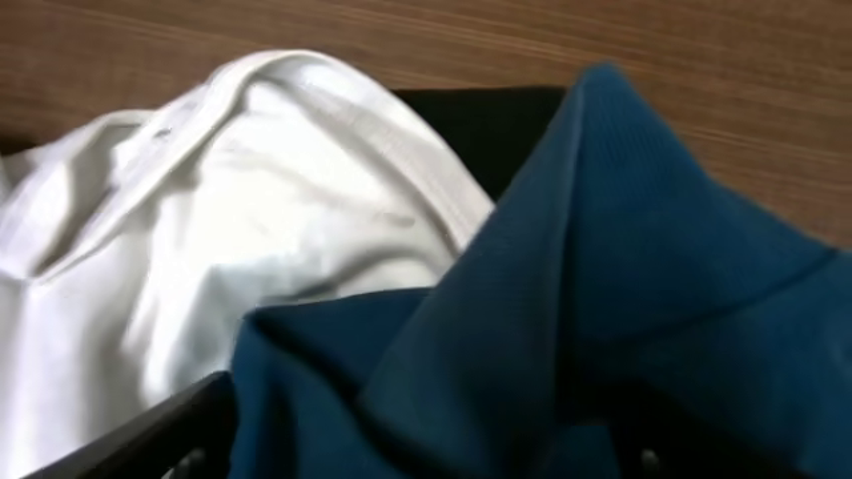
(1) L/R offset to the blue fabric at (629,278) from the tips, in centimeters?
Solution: right by 6.0 cm
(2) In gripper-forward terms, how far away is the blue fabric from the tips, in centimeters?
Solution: approximately 3.7 cm
